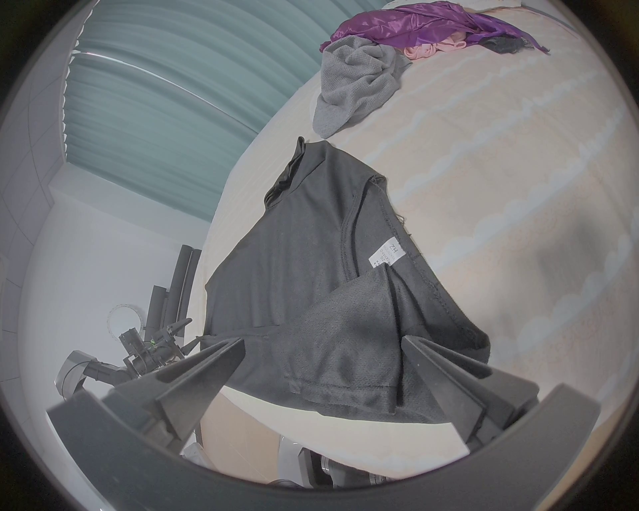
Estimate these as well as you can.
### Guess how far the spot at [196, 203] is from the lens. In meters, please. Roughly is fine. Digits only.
2.0

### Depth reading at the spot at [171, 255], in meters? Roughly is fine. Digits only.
1.9

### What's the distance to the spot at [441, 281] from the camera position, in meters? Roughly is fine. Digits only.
0.1

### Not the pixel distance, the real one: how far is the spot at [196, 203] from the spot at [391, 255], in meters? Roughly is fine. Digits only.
2.6

